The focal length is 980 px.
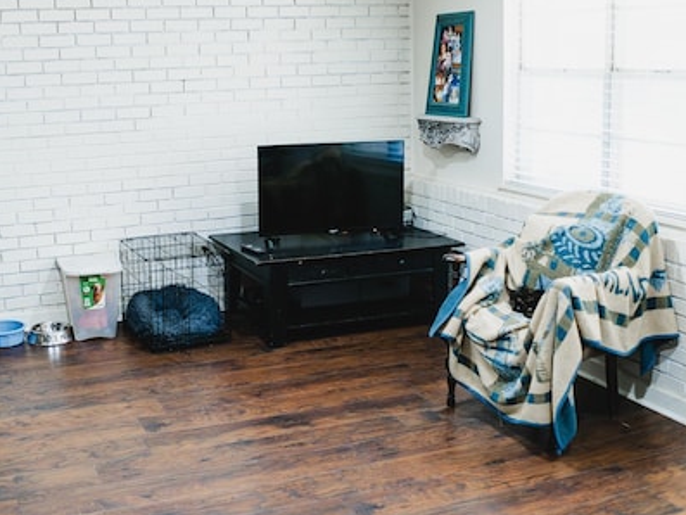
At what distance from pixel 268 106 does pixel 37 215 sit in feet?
5.01

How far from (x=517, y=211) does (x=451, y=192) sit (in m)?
0.66

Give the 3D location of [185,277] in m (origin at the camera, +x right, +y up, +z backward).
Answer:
(-0.95, -0.12, -5.83)

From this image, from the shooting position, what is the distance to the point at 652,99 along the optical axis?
444 cm

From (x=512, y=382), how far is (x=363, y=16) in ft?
9.61

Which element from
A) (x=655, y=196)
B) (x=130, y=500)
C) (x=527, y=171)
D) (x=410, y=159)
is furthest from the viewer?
(x=410, y=159)

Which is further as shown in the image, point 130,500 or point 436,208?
point 436,208

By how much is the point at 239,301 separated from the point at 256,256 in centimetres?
71

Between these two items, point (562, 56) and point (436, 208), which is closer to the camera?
point (562, 56)

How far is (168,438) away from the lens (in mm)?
4079

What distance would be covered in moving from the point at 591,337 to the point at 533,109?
1.75m

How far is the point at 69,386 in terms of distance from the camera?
4694mm

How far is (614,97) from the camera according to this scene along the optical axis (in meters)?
4.65

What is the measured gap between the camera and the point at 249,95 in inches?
230

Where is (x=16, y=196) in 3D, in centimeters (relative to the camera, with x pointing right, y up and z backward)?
(-185, 35, -540)

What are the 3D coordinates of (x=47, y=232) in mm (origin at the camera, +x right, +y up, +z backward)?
(-1699, 142, -5498)

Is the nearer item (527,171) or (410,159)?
(527,171)

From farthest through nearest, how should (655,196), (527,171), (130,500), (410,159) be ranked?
(410,159), (527,171), (655,196), (130,500)

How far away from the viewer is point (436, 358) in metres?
5.10

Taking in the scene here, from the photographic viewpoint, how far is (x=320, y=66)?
6.00 m

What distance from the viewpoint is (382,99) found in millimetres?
6200

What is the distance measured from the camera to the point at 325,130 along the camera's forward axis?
6.07 m

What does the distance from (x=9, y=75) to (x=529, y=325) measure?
319 cm
